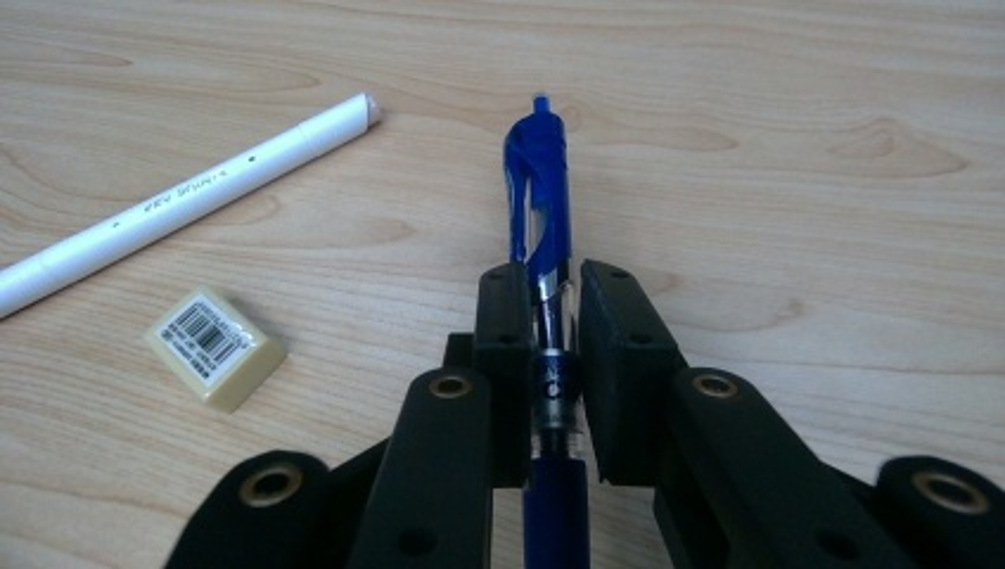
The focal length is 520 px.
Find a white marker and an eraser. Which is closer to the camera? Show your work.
White marker: at (124, 233), depth ≈ 16.8 cm
Eraser: at (214, 349), depth ≈ 13.8 cm
Comparison: 13.8 < 16.8
Closer: eraser
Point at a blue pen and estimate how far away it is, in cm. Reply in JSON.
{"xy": [555, 515], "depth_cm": 8.6}
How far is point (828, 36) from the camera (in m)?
0.194
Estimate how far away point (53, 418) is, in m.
0.147
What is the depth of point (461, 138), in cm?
18.7
